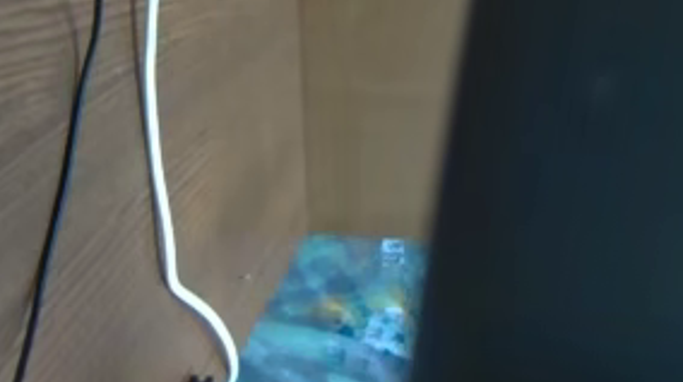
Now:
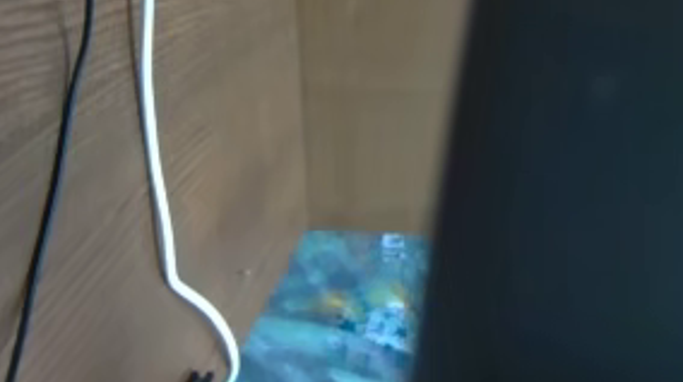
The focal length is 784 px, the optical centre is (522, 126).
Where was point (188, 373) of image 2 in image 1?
[187, 378]
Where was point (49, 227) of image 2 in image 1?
[51, 230]
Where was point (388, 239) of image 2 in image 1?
[387, 244]
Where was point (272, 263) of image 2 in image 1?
[272, 267]
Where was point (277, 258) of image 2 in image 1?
[277, 262]
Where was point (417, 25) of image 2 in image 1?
[418, 30]
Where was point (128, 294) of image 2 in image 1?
[129, 298]
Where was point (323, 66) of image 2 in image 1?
[324, 70]
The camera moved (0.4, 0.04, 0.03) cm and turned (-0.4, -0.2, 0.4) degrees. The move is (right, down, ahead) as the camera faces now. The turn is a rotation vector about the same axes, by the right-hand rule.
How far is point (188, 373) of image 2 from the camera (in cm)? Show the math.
Same point in image 1: (187, 378)
Lens distortion: small
Without the rotation = (187, 378) rotated by (0.4, 0.2, -0.4) degrees = (193, 374)
Disparity in x = 193 − 188 = 5 px, too small to triangulate
Depth ≈ 68.2 cm
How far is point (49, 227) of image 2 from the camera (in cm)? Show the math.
Same point in image 1: (51, 230)
Lens distortion: small
Without the rotation = (51, 230) rotated by (0.4, 0.2, -0.4) degrees = (56, 227)
Disparity in x = 56 − 49 = 7 px, too small to triangulate
Depth ≈ 46.7 cm
